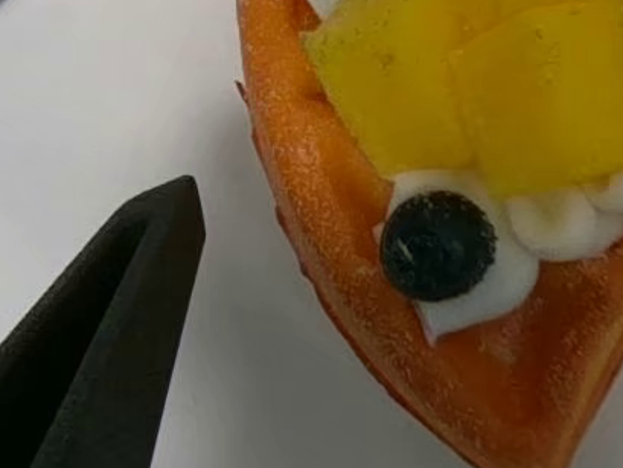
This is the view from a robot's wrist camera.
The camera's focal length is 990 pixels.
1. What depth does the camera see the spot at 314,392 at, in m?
Close to 0.169 m.
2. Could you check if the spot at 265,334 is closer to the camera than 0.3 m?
Yes
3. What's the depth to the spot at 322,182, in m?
Close to 0.129 m.
